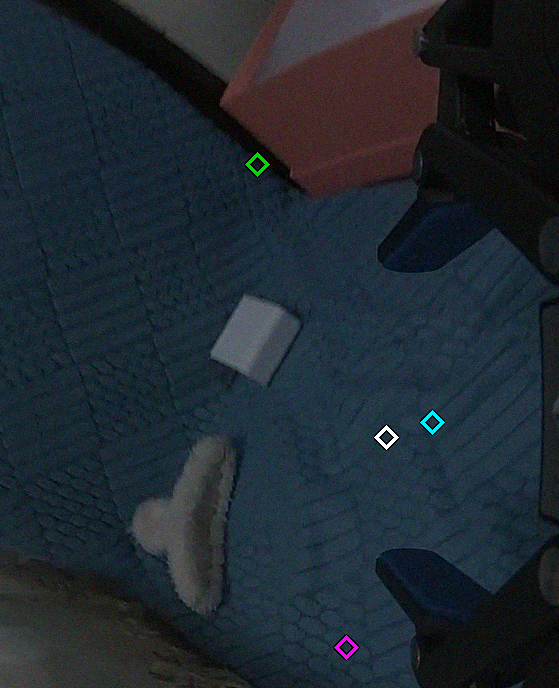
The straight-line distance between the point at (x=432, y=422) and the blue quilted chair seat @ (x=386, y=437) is 28 millimetres.
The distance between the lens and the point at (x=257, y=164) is 454 millimetres.
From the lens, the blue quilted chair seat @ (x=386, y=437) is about 301 millimetres away.
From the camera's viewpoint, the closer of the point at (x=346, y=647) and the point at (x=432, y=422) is the point at (x=346, y=647).
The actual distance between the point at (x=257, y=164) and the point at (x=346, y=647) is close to 365 millimetres.
